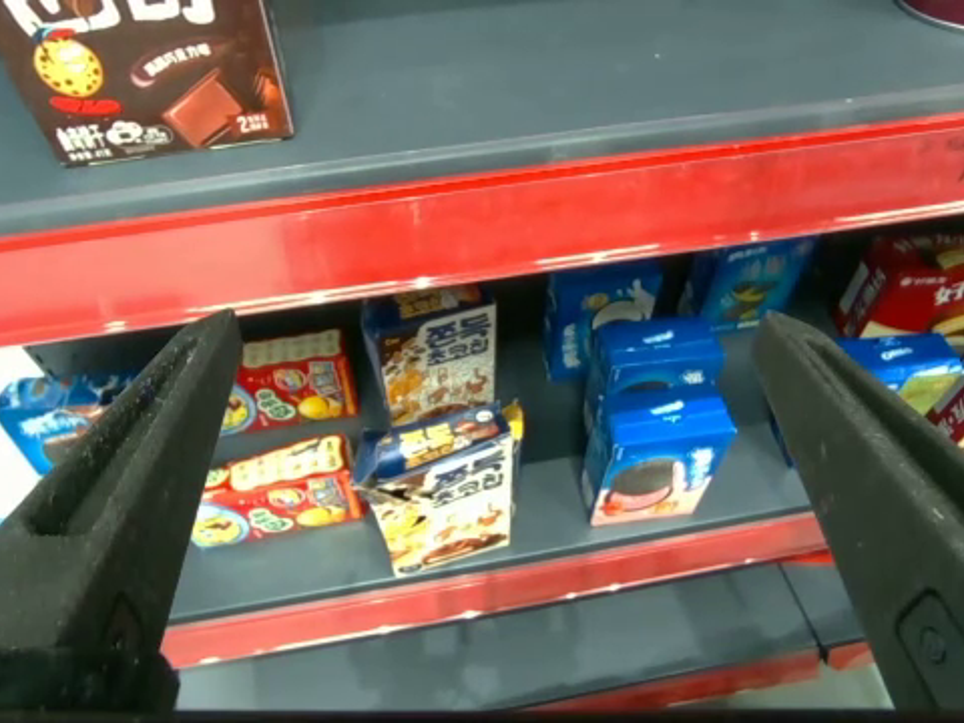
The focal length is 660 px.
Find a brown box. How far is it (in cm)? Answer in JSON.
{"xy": [145, 77], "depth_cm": 21.8}
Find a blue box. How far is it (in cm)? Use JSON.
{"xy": [603, 294], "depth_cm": 57.8}
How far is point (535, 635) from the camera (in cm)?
79.7
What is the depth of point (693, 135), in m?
0.243
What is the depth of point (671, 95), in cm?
25.7
